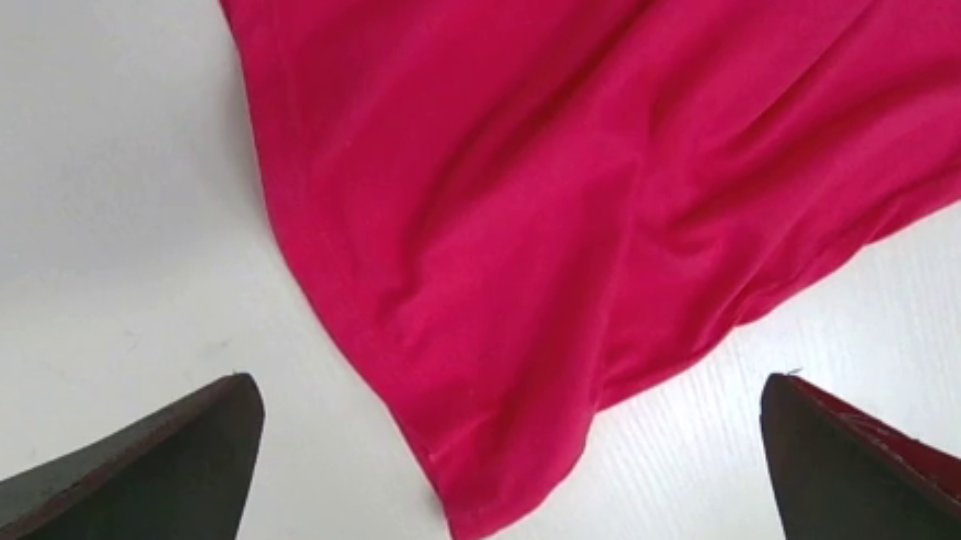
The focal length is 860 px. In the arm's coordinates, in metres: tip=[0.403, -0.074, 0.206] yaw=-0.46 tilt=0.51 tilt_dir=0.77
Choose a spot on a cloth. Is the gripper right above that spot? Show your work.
Cloth: pixel (615, 38)
Spot straight below the gripper: (422, 140)
Error right in the image ≈ 0.071 m
Error up in the image ≈ 0.036 m
Image right, in the arm's axes = (cos(yaw), sin(yaw)) = (cos(-0.46), sin(-0.46)) = (0.896, -0.444)
Image up, in the arm's axes = (-sin(yaw), cos(yaw)) = (0.444, 0.896)
Move = error right × image right + error up × image up = 0.071 × (0.896, -0.444) + 0.036 × (0.444, 0.896) = (0.080, 0.001) m
Goal = tip + move = (0.403, -0.074) + (0.080, 0.001) = (0.483, -0.073) m
Length of the move = √(0.080² + 0.001²) = 0.080 m
Lined up (within 0.02 m)? 0.080 ≥ 0.02, so no
